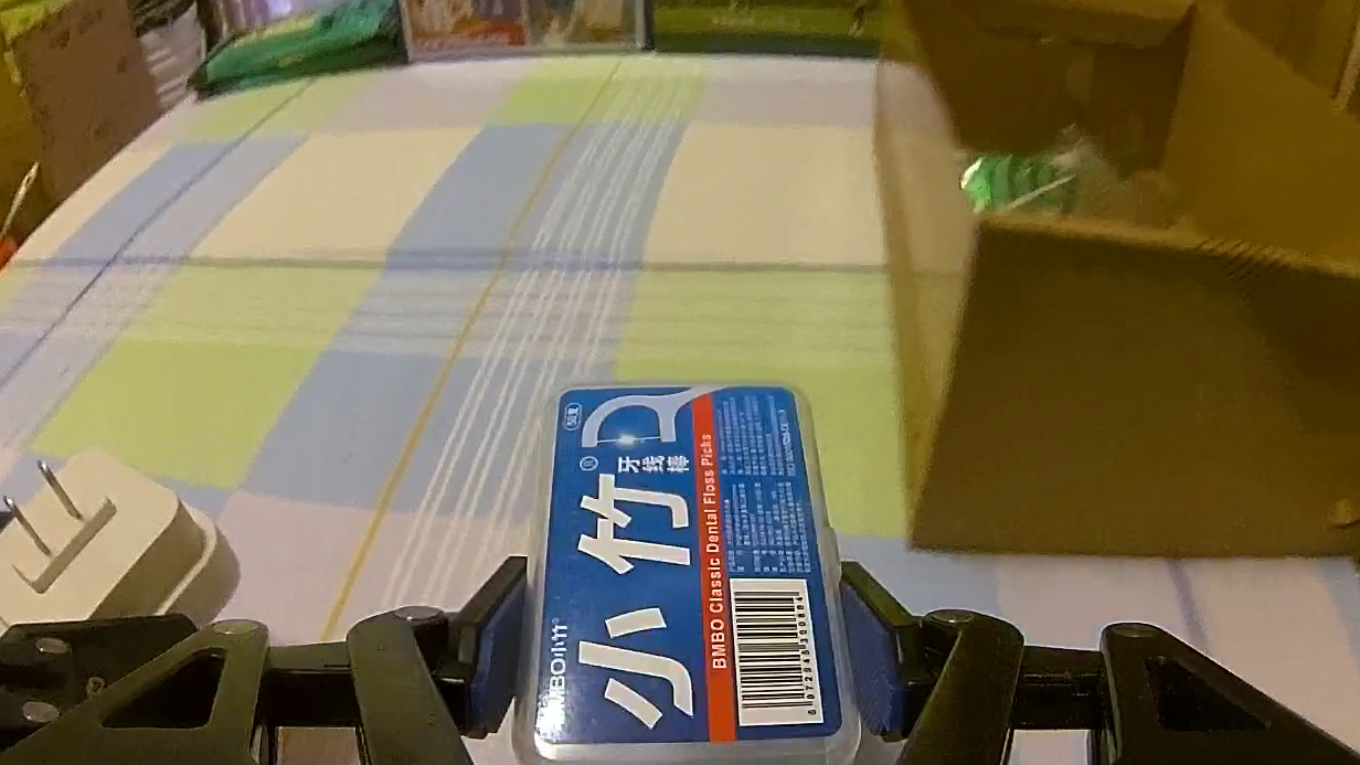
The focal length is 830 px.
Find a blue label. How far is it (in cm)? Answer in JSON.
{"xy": [686, 578], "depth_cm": 12.1}
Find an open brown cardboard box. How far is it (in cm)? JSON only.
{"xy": [1182, 413], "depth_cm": 21.7}
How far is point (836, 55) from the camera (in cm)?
64.1
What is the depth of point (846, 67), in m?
0.632
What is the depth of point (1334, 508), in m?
0.231
